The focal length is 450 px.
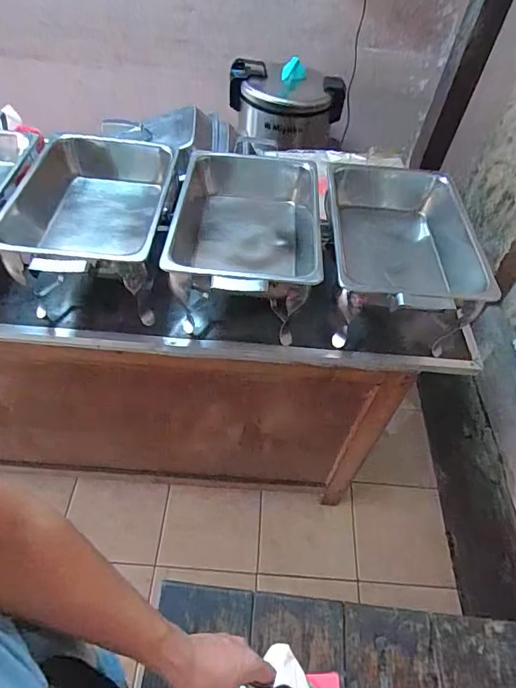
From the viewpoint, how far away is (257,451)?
1.166 metres

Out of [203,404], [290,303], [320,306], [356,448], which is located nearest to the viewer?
[290,303]

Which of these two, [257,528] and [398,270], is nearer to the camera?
[398,270]

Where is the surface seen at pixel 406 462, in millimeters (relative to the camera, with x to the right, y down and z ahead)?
(506, 405, 1532)

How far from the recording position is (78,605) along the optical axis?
410 mm

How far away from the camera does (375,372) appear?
0.857 metres

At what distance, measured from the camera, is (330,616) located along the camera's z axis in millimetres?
657

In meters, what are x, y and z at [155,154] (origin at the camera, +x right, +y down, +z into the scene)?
(-0.210, -0.387, 0.904)

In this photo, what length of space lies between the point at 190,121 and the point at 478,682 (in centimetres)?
114.6

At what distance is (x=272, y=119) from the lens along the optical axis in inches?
63.66

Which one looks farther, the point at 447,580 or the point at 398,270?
the point at 447,580

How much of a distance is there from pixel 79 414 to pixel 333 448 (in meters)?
0.625

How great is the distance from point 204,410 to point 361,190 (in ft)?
1.960

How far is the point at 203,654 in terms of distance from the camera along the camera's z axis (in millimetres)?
504

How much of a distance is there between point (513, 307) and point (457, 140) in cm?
85.7

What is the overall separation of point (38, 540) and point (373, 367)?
0.621m

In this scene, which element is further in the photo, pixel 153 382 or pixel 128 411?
pixel 128 411

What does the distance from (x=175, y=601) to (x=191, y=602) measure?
0.078ft

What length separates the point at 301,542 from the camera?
1353 millimetres

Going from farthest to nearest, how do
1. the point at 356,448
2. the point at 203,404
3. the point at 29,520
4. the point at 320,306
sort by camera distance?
the point at 356,448 → the point at 203,404 → the point at 320,306 → the point at 29,520

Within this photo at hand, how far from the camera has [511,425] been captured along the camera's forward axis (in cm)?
158.6

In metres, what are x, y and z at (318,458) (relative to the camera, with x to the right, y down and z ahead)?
(0.156, 0.299, 1.169)

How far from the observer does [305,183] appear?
0.910 m
